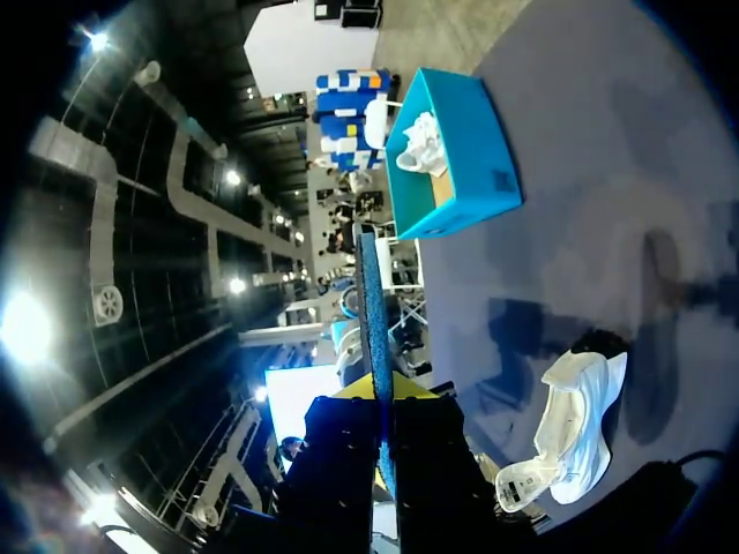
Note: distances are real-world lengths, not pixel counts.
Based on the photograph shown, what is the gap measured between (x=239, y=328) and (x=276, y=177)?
4.379 metres

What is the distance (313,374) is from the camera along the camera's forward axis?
1822 mm

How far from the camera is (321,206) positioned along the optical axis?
596.3cm

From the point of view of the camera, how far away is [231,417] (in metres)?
4.003

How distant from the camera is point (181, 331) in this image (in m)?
3.354

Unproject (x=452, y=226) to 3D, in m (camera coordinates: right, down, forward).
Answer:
(0.156, -0.135, 0.547)

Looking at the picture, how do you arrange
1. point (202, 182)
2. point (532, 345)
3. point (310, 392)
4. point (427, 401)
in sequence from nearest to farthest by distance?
1. point (427, 401)
2. point (532, 345)
3. point (310, 392)
4. point (202, 182)

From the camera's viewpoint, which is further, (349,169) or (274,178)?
(274,178)

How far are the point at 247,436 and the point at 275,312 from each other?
134.40 inches

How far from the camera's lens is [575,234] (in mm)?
261

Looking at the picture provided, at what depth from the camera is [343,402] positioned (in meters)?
0.086

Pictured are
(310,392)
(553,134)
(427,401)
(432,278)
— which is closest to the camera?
(427,401)

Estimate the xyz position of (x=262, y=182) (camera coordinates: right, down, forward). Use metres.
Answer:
(-3.626, -2.981, 6.079)

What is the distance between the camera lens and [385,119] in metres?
1.562

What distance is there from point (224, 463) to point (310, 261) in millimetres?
5498

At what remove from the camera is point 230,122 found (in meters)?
4.468

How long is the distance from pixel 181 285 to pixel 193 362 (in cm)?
154.0

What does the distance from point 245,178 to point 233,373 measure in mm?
5296

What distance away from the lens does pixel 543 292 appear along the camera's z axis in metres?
0.346

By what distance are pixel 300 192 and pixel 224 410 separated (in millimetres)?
5981

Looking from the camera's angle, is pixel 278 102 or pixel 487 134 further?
pixel 278 102

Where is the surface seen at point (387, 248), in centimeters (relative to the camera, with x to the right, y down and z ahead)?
(1.5, -29.7, 204.1)

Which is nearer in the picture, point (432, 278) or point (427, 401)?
point (427, 401)
